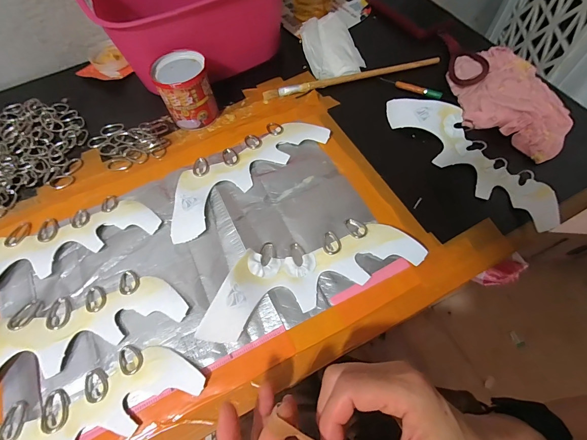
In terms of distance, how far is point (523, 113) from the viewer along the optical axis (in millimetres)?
385

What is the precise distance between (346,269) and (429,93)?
0.29 metres

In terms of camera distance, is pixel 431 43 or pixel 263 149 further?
pixel 431 43

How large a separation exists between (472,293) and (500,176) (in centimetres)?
78.0

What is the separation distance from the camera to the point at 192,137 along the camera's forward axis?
1.370 ft

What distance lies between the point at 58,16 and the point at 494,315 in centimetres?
127.9

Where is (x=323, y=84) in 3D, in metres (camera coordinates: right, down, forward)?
(0.045, -0.202, 0.450)

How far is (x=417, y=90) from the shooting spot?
0.43 metres

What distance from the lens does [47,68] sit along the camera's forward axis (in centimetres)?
51.2

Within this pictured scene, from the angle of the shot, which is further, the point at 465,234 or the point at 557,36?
the point at 557,36

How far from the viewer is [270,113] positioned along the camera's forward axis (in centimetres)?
43.0

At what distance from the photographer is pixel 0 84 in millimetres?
504

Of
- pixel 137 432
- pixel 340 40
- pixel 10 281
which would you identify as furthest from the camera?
pixel 340 40

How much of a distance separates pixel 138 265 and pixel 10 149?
28.0cm

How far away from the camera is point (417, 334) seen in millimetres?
969

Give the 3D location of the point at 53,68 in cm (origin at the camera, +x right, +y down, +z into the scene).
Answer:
(-41.0, -26.0, 51.6)

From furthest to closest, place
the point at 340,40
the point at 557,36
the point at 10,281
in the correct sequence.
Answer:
1. the point at 557,36
2. the point at 340,40
3. the point at 10,281

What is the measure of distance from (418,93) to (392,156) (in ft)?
0.38

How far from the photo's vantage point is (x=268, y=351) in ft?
0.94

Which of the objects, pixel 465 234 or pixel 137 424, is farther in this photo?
pixel 465 234

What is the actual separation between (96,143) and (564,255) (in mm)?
1203

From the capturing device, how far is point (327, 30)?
1.602 feet

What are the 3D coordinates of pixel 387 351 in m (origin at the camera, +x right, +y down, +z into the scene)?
(0.293, 0.409, 0.938)
